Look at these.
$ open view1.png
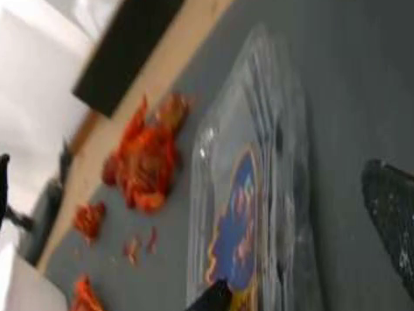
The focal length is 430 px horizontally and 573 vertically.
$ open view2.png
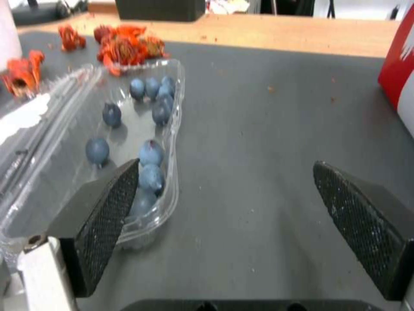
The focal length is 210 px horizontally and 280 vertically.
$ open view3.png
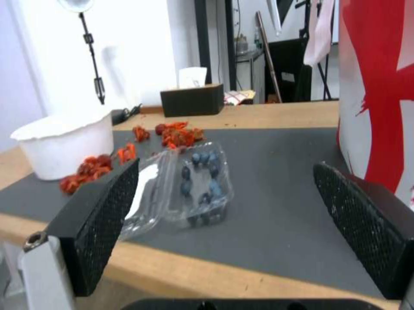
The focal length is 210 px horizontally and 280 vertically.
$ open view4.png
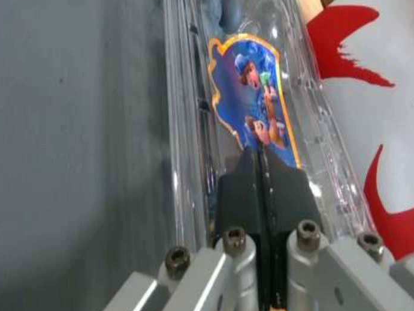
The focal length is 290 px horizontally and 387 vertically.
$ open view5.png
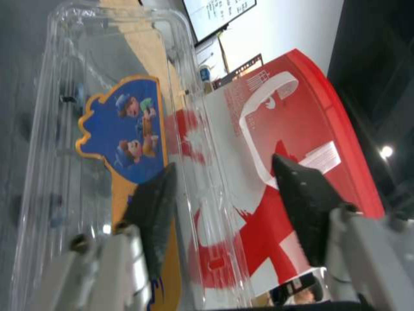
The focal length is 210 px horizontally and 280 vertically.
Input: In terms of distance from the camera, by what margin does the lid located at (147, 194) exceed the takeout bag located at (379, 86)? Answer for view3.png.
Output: 5.4 in.
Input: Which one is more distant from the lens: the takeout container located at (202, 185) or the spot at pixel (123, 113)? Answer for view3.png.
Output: The spot at pixel (123, 113).
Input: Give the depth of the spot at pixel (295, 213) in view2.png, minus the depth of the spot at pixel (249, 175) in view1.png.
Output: -5.3 in.
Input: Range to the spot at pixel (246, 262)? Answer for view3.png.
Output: 9.8 in.
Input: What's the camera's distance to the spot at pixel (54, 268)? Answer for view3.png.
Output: 2.4 in.
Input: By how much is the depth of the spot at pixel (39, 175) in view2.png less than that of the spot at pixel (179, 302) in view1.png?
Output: 7.3 in.
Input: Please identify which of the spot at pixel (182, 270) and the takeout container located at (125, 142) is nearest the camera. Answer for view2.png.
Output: The spot at pixel (182, 270).
